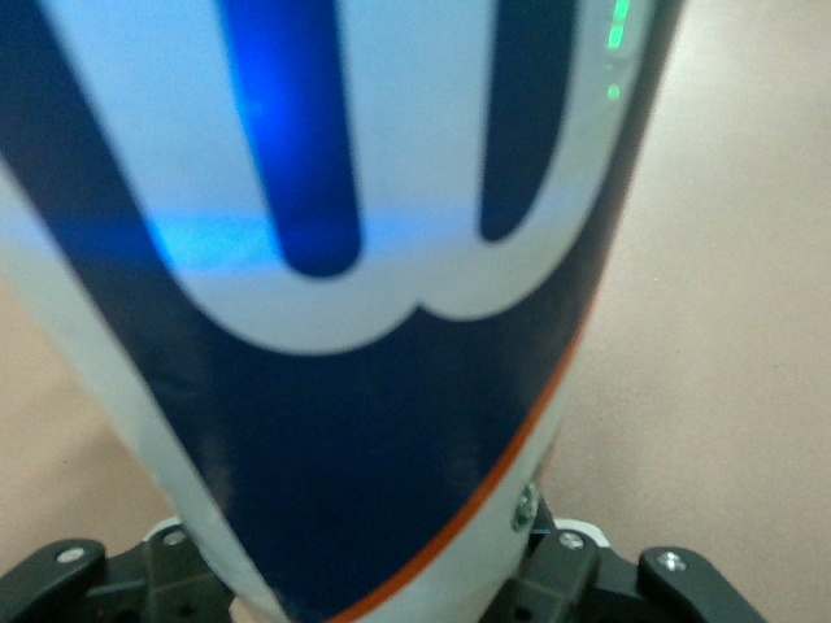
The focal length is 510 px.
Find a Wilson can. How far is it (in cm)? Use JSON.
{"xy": [364, 258], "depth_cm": 5.2}
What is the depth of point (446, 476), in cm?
7.0
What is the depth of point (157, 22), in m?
0.041
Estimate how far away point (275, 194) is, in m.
0.048
